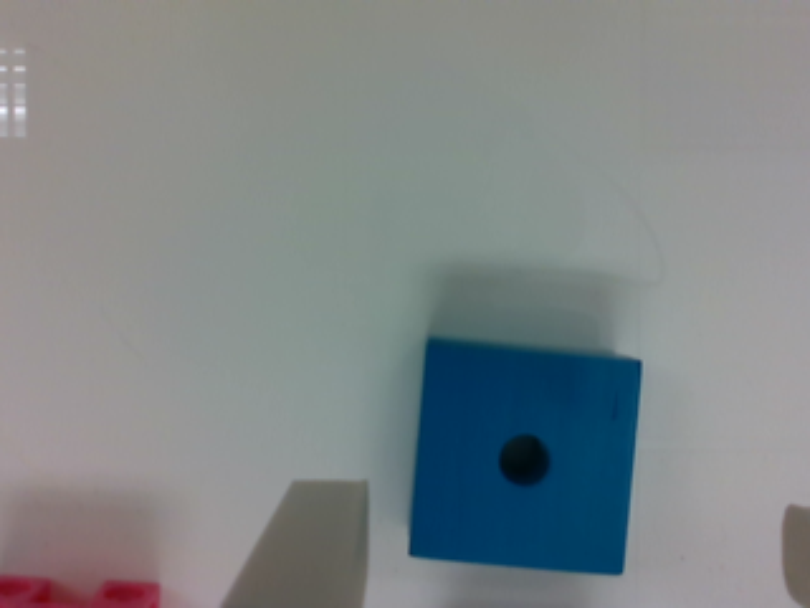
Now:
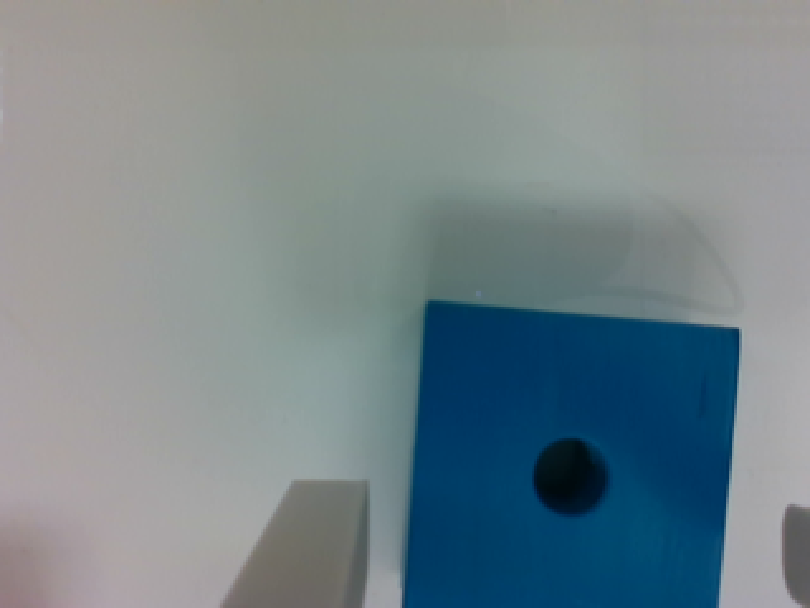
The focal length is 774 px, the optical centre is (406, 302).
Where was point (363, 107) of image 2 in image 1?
[383, 196]
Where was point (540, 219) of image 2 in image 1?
[509, 276]
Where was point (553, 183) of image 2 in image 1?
[518, 251]
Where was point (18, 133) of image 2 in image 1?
[138, 213]
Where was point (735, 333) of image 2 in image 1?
[638, 363]
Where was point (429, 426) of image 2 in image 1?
[428, 426]
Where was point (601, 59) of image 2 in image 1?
[554, 162]
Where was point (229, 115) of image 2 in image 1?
[287, 201]
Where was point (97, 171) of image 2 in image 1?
[194, 240]
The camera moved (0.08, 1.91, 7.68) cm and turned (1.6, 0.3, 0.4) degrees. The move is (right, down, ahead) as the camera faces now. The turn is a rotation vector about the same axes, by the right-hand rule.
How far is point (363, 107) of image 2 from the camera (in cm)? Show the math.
Same point in image 1: (383, 196)
Lens distortion: small
Corrected for the turn = (383, 196) rotated by (-1.6, -0.3, -0.4) degrees = (378, 218)
Shift in y = 218 - 107 = 111 px
Pixels from centre = 218 - 302 = -84 px
Depth = (focal length * move down - pixels from centre * move ahead) / shift = (774 * 1.91 - (-84) * 7.68) / 111 = (1478.34 - (-645.12)) / 111 = 2123.46 / 111 = 19.1 cm
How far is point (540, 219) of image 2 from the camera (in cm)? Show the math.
Same point in image 1: (509, 276)
Lens distortion: small
Corrected for the turn = (509, 276) rotated by (-1.6, -0.3, -0.4) degrees = (505, 297)
Shift in y = 297 - 219 = 78 px
Pixels from centre = 297 - 302 = -5 px
Depth = (focal length * move down - pixels from centre * move ahead) / shift = (774 * 1.91 - (-5) * 7.68) / 78 = (1478.34 - (-38.4)) / 78 = 1516.74 / 78 = 19.4 cm
